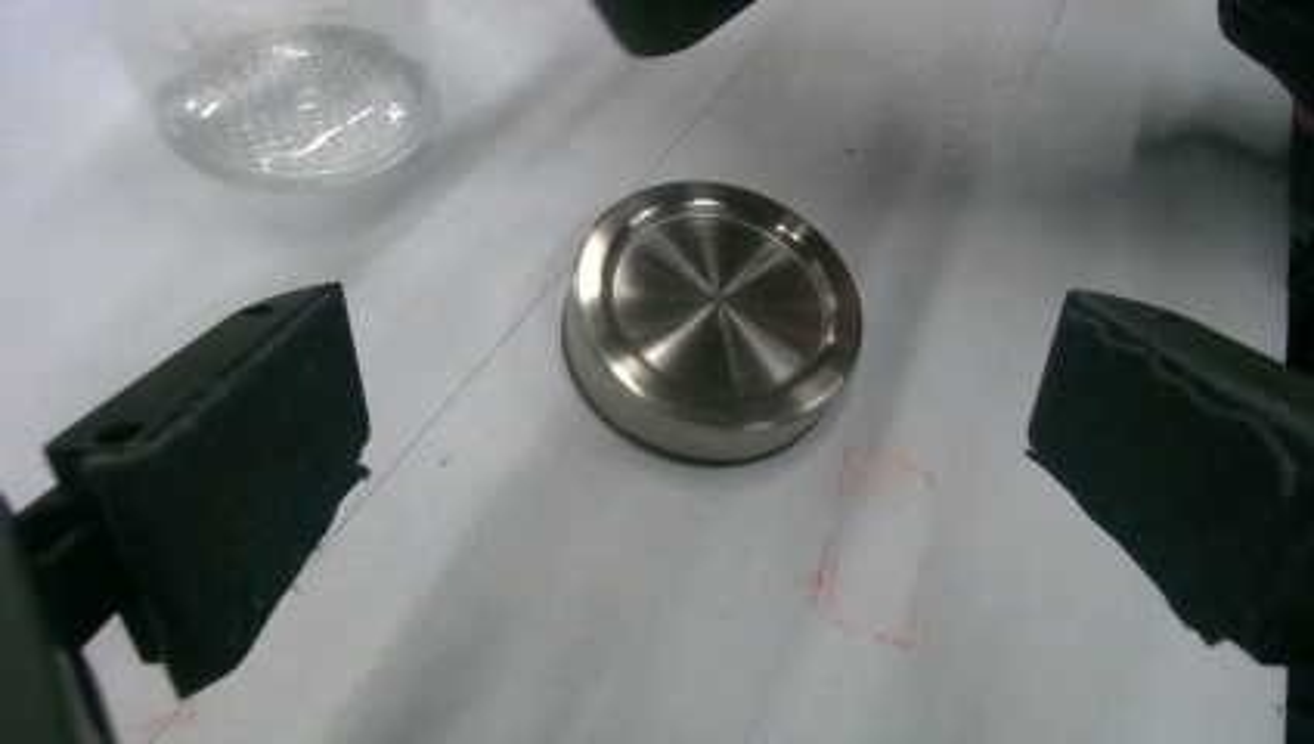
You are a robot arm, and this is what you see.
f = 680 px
Pick the farther one: the steel lid @ (711, 320) or the tabletop @ (466, 621).
the steel lid

Any idea how far the steel lid @ (711, 320) is from the tabletop @ (466, 621) in centimetres?
8.3 cm

Before I do anything, I need to know how wide the steel lid @ (711, 320) is. (in centimetres)
6.8 cm

